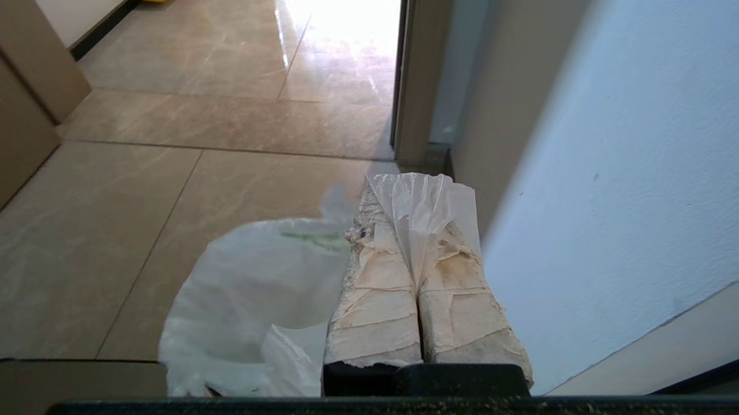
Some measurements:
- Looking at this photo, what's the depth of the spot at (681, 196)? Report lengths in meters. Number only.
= 0.245
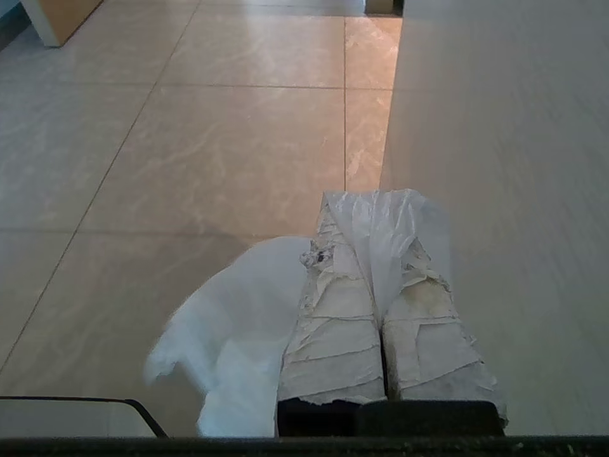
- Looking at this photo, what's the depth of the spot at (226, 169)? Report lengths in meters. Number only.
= 1.099
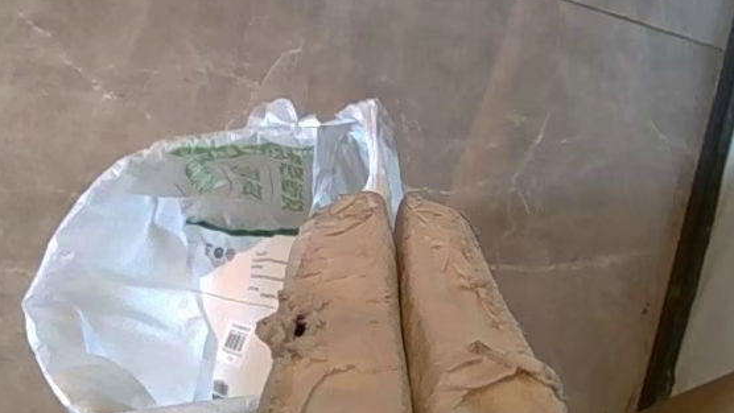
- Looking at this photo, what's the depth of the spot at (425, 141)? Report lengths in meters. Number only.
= 0.769
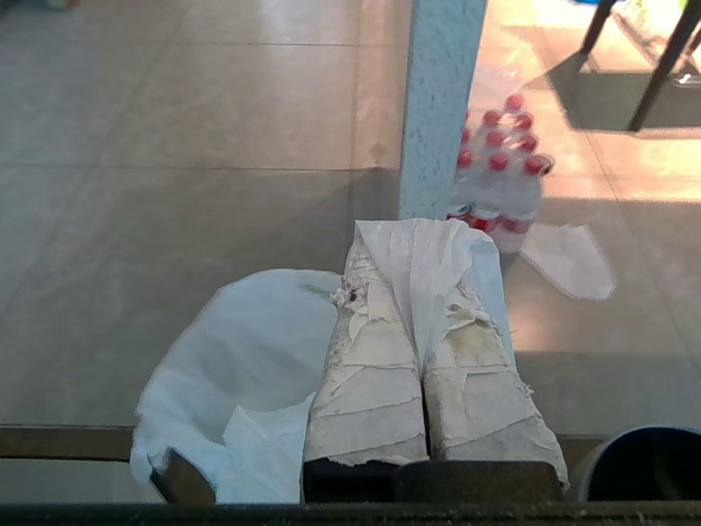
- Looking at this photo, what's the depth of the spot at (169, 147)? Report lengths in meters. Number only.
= 1.189
